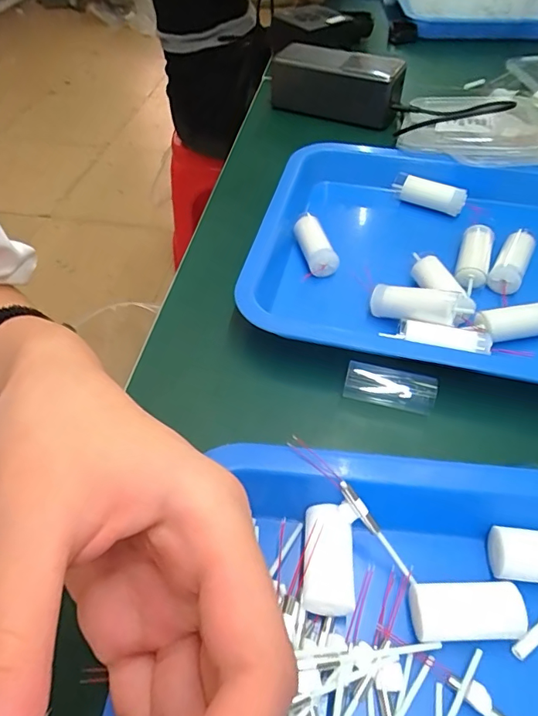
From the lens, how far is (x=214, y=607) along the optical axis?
103 mm

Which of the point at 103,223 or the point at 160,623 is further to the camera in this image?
the point at 103,223

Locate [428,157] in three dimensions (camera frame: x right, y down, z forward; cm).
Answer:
(13.3, -16.7, 38.7)

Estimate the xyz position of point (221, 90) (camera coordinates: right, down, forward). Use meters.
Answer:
(-0.085, -0.477, 0.824)

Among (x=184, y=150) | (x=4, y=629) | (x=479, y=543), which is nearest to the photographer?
(x=4, y=629)

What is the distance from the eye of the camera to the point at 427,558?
0.22m

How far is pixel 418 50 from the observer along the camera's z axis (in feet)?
2.07

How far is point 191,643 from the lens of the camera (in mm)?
125

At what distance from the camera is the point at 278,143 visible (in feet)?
1.61

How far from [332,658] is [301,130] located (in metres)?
0.47

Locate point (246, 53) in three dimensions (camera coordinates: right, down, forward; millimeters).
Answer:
(-34, -469, 711)

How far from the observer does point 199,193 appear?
114.6 centimetres

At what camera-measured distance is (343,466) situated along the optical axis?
0.21 meters

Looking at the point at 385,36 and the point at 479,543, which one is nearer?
the point at 479,543

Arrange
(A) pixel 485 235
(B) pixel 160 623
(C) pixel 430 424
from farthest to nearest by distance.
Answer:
1. (A) pixel 485 235
2. (C) pixel 430 424
3. (B) pixel 160 623

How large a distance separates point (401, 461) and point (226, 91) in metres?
0.80

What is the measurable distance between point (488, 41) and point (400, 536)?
726 mm

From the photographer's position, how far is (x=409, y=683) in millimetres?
183

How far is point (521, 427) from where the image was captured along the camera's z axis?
26.0 centimetres

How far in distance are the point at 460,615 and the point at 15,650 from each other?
165 mm

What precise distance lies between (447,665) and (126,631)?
0.427 feet

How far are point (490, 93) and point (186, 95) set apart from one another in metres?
0.62

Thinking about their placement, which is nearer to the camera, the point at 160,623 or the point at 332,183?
the point at 160,623
